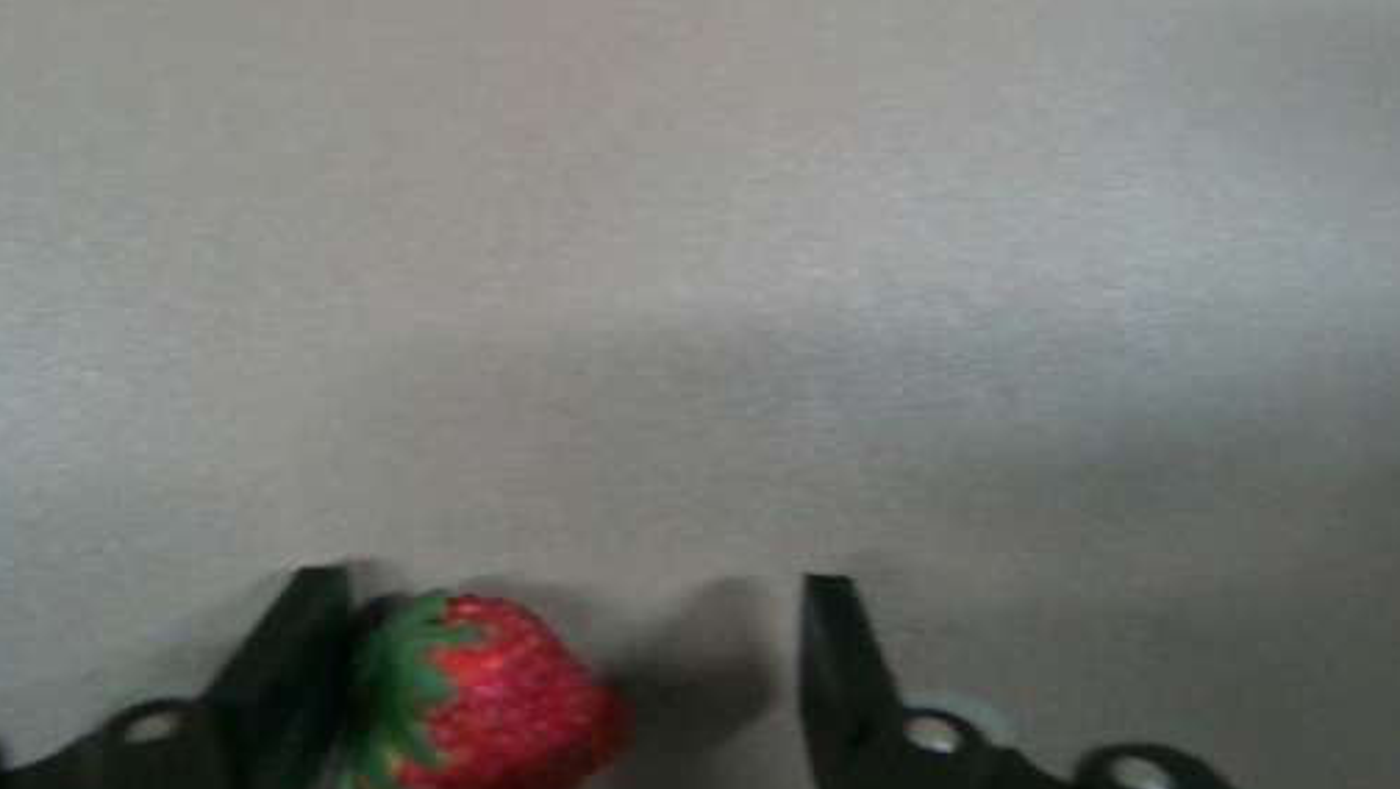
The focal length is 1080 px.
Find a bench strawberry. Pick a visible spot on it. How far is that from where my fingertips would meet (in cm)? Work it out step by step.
Where the fingertips would meet: at (577, 660), depth ~ 16.4 cm
Bench strawberry: at (476, 718), depth ~ 13.4 cm
Ahead = object depth - fingertip depth = 13.4 - 16.4 = -3.0 cm
Right of the fingertips ~ -1.1 cm
Down from the fingertips ~ -0.4 cm
Straight-line distance = sqrt(ahead**2 + right**2 + down**2) = sqrt((-3.0)**2 + (-1.1)**2 + (-0.4)**2) = 3.2 cm
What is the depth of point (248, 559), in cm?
15.3
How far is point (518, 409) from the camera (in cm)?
16.2
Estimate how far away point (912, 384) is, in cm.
17.4
